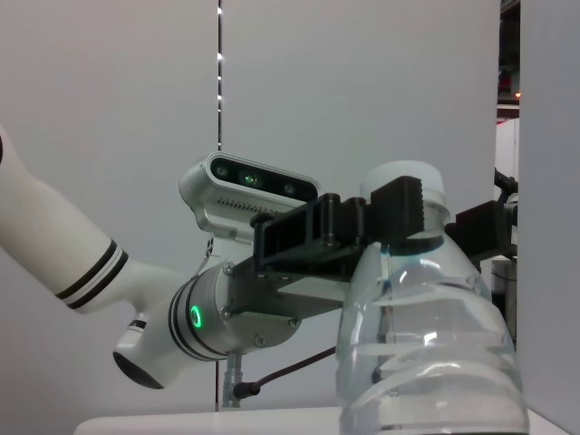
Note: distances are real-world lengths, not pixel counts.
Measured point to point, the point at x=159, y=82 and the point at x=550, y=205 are 52.9 cm apart.
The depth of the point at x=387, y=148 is 77.3 cm.
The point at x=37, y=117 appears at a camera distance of 69.8 cm.
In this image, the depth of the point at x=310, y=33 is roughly 74.9 cm.
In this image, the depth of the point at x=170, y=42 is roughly 72.1 cm.
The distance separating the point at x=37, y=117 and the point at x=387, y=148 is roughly 46.1 cm.
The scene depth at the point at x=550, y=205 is 71.1 cm.
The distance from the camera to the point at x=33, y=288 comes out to 69.3 cm.
